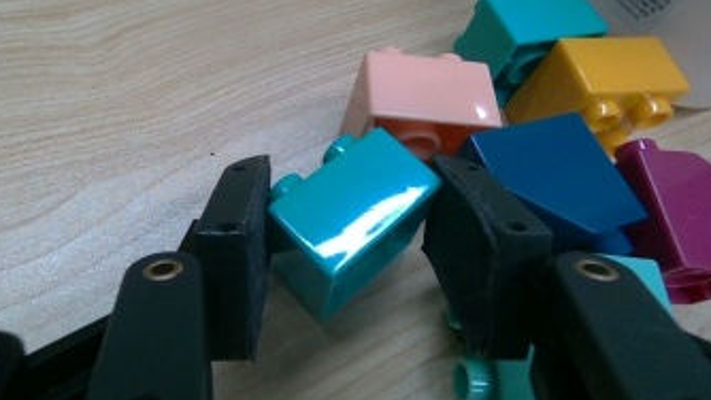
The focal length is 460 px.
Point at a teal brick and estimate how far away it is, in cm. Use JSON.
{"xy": [350, 220], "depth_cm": 7.9}
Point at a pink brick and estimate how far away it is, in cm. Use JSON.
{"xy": [422, 94], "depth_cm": 10.8}
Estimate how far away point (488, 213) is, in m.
0.07
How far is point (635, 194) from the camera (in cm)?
10.7
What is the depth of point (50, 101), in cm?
13.0
